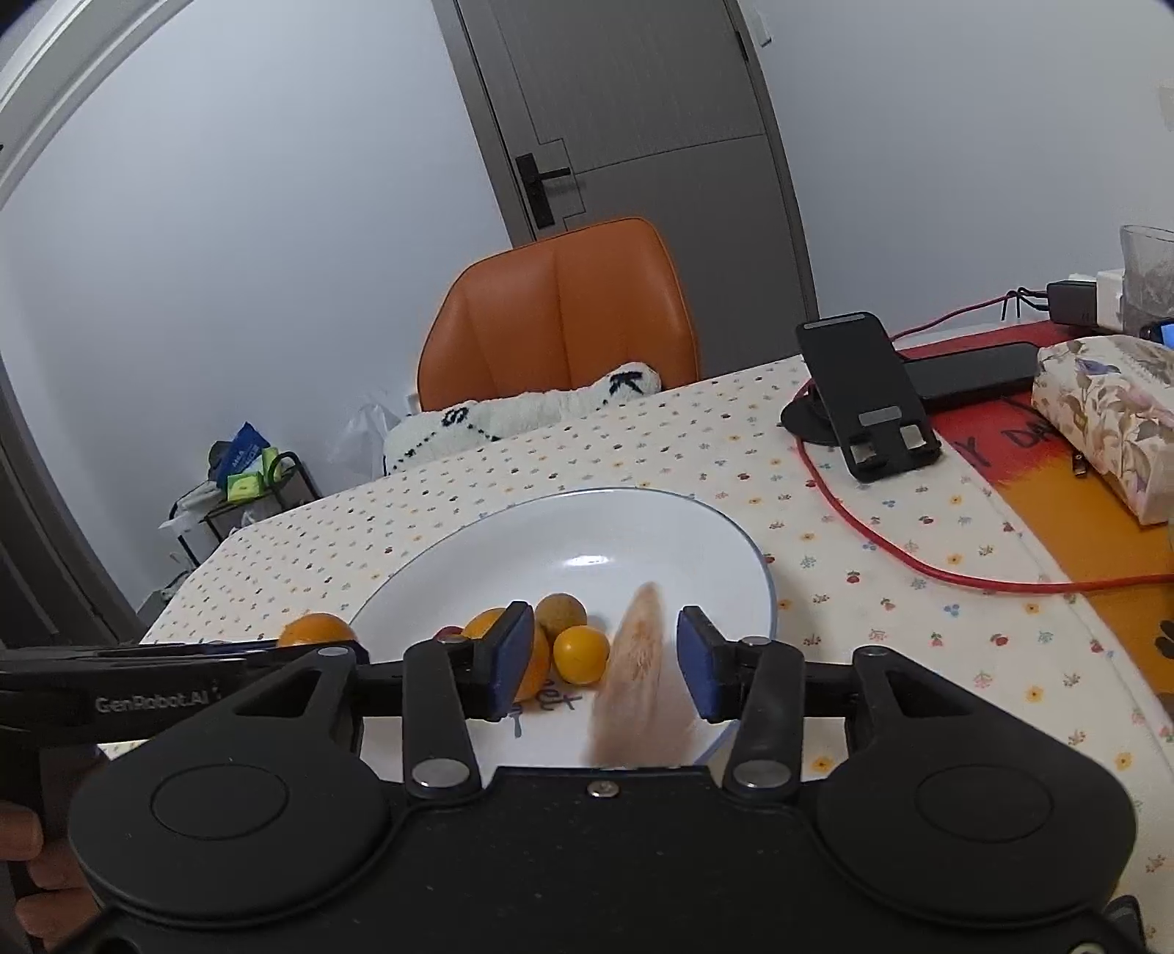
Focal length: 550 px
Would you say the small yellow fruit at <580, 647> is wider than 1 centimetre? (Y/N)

Y

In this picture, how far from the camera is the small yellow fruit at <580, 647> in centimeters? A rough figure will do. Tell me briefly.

The camera is separated from the small yellow fruit at <580, 647> by 22 centimetres.

